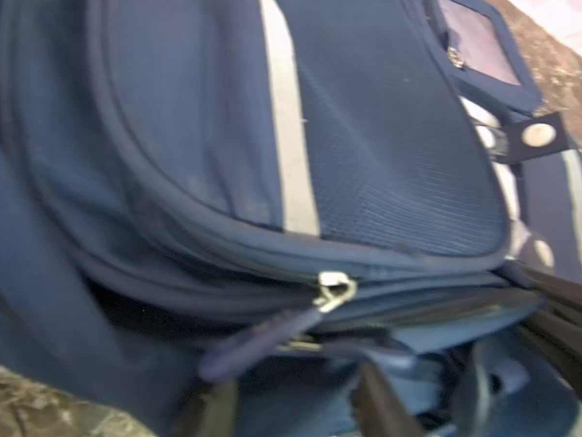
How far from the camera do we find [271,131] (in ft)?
0.304

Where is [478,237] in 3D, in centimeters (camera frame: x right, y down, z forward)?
(7.2, 0.7, 12.6)

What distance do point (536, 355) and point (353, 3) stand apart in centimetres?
17.8

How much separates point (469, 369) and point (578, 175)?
0.539 ft

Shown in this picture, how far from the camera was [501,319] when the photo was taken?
0.119m

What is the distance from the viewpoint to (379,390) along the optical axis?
0.271ft

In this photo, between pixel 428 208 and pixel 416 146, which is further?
pixel 416 146

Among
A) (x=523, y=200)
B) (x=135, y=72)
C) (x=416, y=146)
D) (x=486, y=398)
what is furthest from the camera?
(x=523, y=200)

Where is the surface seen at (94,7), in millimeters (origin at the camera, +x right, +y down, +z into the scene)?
(-53, -54, 85)

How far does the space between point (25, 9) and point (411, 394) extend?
6.55 inches

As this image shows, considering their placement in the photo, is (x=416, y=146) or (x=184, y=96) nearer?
(x=184, y=96)

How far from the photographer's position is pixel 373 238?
0.098 m

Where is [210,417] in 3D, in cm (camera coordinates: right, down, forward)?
(-1.8, 4.2, 7.7)

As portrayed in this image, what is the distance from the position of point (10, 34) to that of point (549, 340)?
0.656ft

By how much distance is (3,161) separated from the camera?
8.3 cm

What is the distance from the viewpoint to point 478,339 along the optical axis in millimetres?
119

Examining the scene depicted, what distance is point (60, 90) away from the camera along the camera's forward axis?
0.089 metres

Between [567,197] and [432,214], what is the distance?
5.63 inches

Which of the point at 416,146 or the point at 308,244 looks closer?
the point at 308,244

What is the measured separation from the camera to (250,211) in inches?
3.26

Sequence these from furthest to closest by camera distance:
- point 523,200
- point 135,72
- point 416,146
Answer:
1. point 523,200
2. point 416,146
3. point 135,72

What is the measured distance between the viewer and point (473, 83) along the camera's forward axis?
0.224 meters

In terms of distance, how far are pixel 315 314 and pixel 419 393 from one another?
2.42 inches
